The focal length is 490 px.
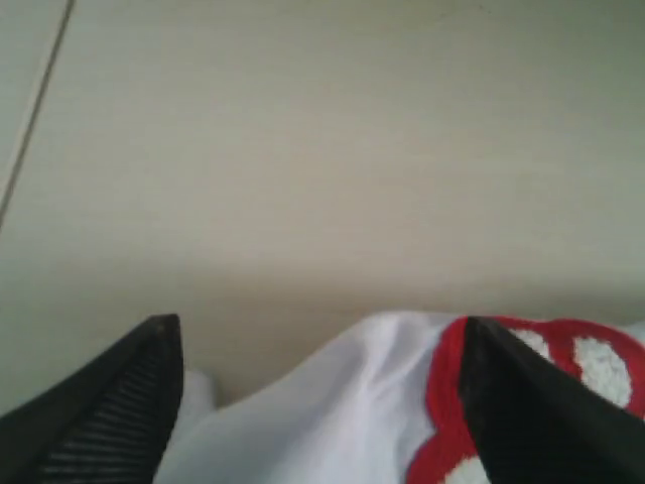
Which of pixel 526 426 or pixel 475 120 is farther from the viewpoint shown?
pixel 475 120

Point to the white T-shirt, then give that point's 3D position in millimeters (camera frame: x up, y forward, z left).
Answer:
(333, 425), at (-78, 190, -5)

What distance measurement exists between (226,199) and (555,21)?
0.565 ft

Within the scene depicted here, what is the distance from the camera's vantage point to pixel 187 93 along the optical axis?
24.1 cm

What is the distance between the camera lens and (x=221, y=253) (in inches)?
8.53

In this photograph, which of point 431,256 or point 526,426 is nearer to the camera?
point 526,426

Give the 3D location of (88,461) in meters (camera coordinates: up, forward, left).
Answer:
(-0.036, 0.074, 0.034)

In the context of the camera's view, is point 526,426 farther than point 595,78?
No

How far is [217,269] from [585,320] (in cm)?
15.0

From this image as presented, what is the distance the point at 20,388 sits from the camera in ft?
0.687

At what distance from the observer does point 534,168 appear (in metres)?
0.213

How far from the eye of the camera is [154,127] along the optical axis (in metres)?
0.237

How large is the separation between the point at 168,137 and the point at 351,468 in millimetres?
163

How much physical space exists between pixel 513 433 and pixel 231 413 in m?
0.131

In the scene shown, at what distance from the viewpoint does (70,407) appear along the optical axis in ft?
0.251

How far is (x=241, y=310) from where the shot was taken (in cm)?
20.9

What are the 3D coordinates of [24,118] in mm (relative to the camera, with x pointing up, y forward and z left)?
(50, 245, 145)

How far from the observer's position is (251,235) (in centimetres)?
21.8
